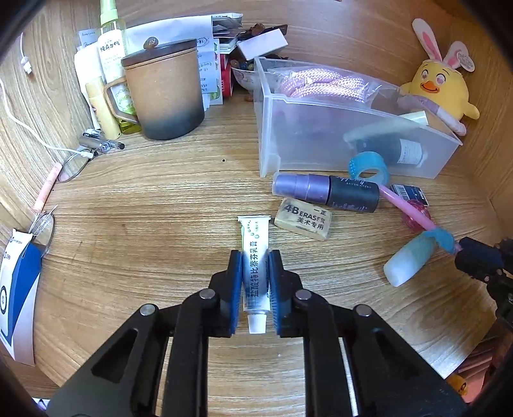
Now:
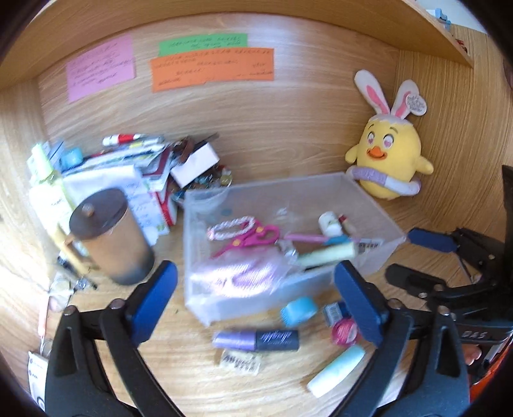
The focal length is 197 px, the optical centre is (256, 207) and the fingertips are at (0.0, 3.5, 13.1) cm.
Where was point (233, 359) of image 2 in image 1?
[296, 211]
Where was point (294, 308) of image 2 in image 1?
[366, 157]
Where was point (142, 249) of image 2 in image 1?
[197, 95]
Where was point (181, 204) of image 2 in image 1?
[242, 76]
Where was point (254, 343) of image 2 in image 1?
[327, 189]
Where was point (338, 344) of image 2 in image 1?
[411, 224]
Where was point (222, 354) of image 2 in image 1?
[281, 204]
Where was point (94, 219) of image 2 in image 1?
[154, 49]
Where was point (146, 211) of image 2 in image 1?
[205, 74]
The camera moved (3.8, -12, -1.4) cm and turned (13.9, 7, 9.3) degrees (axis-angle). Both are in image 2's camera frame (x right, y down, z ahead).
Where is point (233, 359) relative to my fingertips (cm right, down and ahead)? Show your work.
Match in image 1: (296, 211)
Lens distortion: too large to triangulate
Depth: about 15.5 cm
Right of the camera: about -2.3 cm
Down from the camera: about 15.4 cm
Offset = (right, down, depth) - fingertips = (-2.3, 15.4, 15.5) - (0.0, 3.5, 13.1) = (-2.3, 11.9, 2.4) cm
Between the fingers? no
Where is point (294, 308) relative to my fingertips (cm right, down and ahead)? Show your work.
Match in image 1: (366, 157)
Lens distortion: too large to triangulate
Depth: about 17.8 cm
Right of the camera: about 3.8 cm
Down from the camera: about 10.1 cm
Offset = (right, down, depth) - fingertips = (3.8, 10.1, 17.8) - (0.0, 3.5, 13.1) = (3.8, 6.6, 4.7) cm
Between the fingers? no
